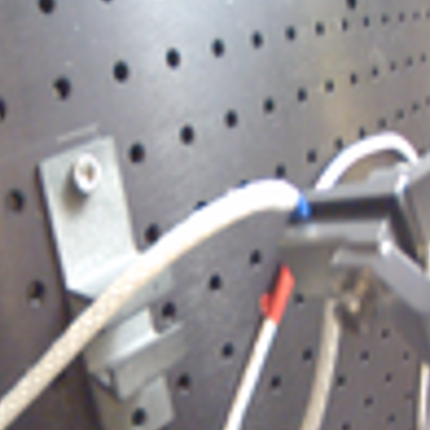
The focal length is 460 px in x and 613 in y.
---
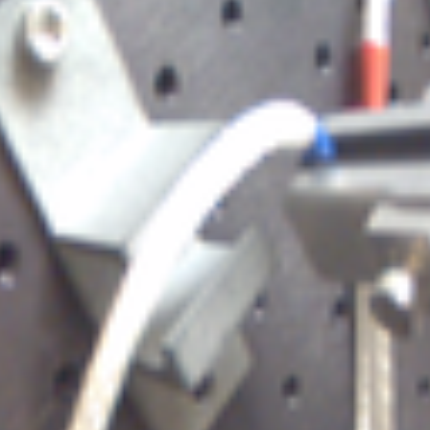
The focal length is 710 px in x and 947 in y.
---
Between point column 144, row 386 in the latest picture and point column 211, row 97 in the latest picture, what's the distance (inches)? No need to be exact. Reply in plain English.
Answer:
The straight-line distance between point column 144, row 386 in the latest picture and point column 211, row 97 in the latest picture is 2 inches.
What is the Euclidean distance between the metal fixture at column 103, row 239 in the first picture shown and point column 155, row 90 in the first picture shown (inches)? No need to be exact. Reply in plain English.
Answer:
A string stretched from the metal fixture at column 103, row 239 in the first picture shown to point column 155, row 90 in the first picture shown would measure 2 inches.
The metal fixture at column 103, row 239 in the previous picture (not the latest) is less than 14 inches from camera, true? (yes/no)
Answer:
Yes
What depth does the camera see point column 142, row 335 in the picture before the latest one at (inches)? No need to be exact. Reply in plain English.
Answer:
Along the camera's viewing axis, point column 142, row 335 in the picture before the latest one is 7 inches out.
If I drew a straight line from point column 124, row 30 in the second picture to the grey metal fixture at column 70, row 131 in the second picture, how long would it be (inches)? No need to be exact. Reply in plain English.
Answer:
The grey metal fixture at column 70, row 131 in the second picture lies at a distance from point column 124, row 30 in the second picture of about 1 inch.
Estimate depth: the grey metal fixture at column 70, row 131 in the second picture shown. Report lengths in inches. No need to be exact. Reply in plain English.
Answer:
The grey metal fixture at column 70, row 131 in the second picture shown appears at a camera distance of 5 inches.
